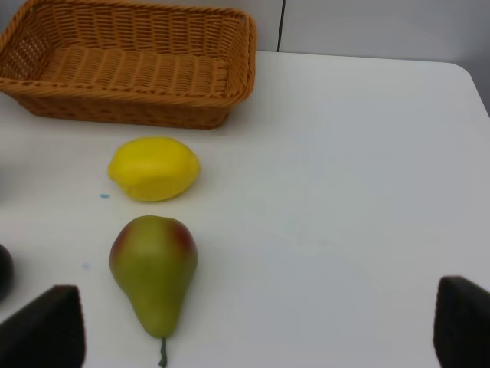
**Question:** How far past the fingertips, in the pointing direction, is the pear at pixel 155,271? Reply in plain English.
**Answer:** Projected onto the approach axis, the distance from the fingertips to the pear at pixel 155,271 comes to 215 millimetres.

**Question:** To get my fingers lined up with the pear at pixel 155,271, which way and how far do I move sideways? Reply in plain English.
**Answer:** Measured left/right from the fingertips, the pear at pixel 155,271 sits 68 millimetres left.

